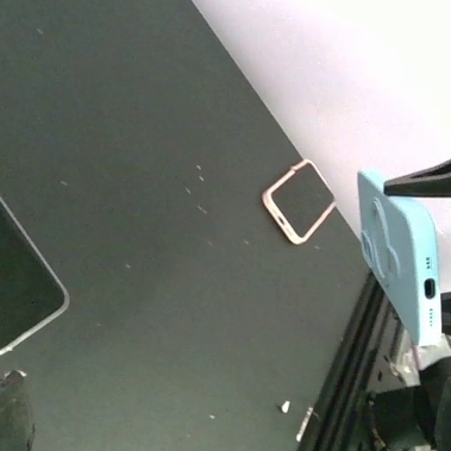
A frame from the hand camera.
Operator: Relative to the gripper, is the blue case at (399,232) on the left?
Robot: No.
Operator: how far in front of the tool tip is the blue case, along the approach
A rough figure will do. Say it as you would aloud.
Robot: One hundred fifty-four millimetres.
